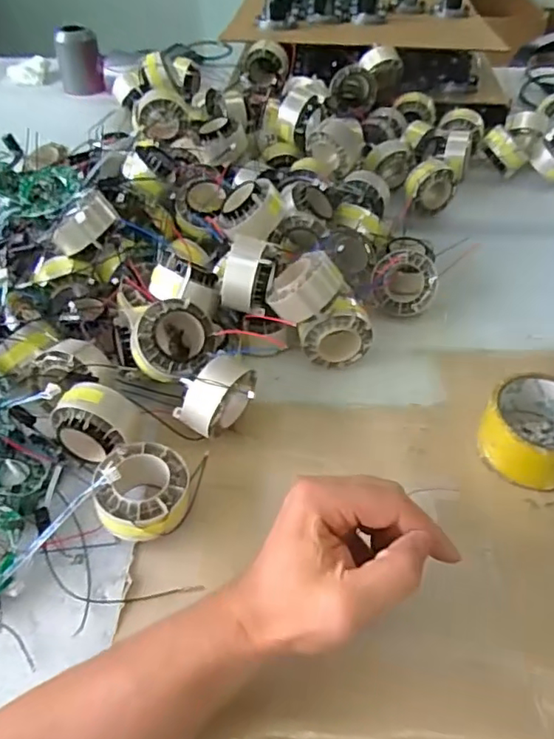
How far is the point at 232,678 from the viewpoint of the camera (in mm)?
285

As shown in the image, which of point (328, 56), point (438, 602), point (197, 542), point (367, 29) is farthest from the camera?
point (367, 29)

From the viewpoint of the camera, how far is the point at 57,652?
1.172ft

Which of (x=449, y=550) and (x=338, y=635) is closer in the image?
(x=338, y=635)

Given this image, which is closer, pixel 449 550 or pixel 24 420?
pixel 449 550

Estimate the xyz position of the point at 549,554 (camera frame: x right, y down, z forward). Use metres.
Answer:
(0.198, 0.135, 0.408)

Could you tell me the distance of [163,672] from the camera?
0.281 meters

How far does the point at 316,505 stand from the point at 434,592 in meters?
0.146

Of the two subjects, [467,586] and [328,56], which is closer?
[467,586]

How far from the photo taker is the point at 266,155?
0.743 m

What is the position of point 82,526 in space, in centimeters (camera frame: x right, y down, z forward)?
(-14.5, 11.7, 41.8)

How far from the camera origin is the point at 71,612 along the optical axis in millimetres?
376

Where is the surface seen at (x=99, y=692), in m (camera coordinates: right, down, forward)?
(-0.089, 0.161, 0.280)

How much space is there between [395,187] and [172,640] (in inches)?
25.53

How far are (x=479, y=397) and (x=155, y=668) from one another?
35.5 centimetres

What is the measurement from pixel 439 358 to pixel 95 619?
0.378 metres

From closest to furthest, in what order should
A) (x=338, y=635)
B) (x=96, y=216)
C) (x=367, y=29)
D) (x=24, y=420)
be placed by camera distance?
1. (x=338, y=635)
2. (x=24, y=420)
3. (x=96, y=216)
4. (x=367, y=29)

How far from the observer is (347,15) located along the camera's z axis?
100.7cm

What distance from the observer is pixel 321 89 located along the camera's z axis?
798mm

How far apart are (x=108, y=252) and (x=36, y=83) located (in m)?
0.715

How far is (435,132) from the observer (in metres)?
0.800

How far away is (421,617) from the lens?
365 millimetres

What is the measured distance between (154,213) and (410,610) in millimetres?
469
